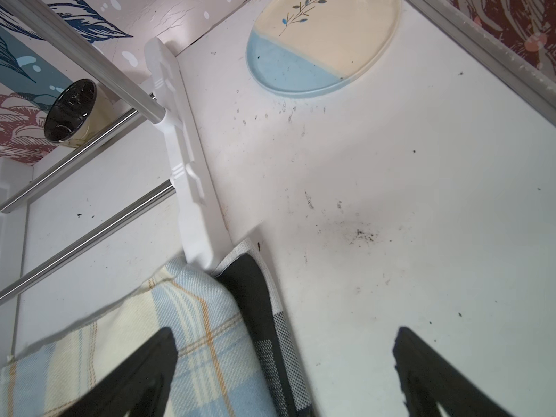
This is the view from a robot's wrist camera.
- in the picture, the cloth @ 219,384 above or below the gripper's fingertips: below
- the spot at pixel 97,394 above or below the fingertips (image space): below
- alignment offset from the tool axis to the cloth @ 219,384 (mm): left 57 and down 132
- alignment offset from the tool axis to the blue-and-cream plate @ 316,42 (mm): right 40 and up 131
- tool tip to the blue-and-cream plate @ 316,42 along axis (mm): 311
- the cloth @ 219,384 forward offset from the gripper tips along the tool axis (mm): 54
